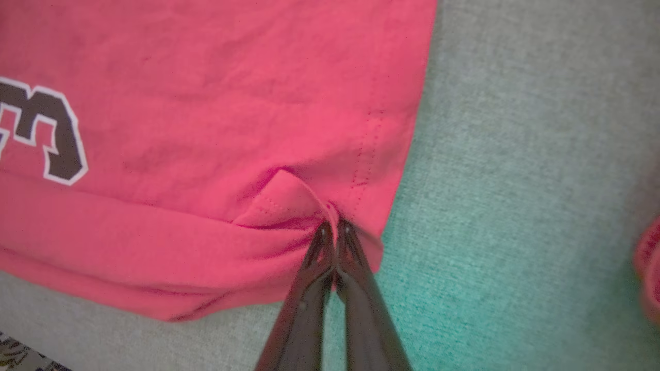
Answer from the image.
The depth of the spot at pixel column 487, row 36 is 9 centimeters.
The camera sees the spot at pixel column 601, row 206 at a depth of 9 centimeters.
The 3D distance between the spot at pixel column 487, row 36 and the spot at pixel column 504, row 158 comes to 5 centimeters.
